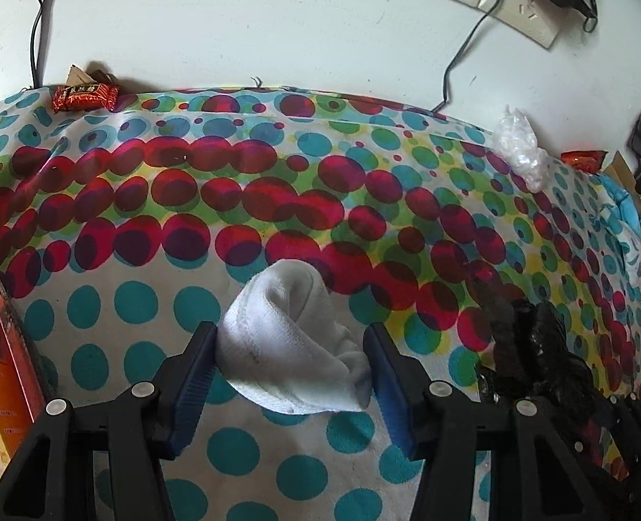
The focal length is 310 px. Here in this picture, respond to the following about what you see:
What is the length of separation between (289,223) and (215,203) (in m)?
0.046

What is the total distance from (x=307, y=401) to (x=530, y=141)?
0.912 feet

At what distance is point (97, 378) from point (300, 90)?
0.834 ft

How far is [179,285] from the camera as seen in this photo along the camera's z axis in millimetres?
149

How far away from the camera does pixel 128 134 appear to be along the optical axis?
0.185m

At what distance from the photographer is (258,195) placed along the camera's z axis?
0.602ft

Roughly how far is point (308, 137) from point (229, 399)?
0.583 feet

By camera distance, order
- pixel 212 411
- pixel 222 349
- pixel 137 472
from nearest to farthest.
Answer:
pixel 137 472 < pixel 222 349 < pixel 212 411

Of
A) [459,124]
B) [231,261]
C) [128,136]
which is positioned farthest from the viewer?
[459,124]

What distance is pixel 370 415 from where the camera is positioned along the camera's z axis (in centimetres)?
14.1

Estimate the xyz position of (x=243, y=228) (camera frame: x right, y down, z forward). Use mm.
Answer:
(-43, -18, 172)

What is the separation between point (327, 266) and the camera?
0.564 ft

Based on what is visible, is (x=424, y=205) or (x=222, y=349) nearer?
(x=222, y=349)

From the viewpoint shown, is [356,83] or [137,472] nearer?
[137,472]

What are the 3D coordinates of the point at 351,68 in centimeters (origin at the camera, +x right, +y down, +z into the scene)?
(2.9, -15.7, 22.1)

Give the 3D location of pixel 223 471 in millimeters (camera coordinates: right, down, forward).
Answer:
(-42, 98, 116)

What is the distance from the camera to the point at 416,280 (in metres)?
0.180

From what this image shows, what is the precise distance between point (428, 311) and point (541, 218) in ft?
0.555

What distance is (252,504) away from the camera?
0.364 ft

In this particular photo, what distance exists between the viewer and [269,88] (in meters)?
0.230

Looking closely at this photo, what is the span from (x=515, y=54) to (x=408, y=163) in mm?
156

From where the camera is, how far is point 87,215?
0.502ft
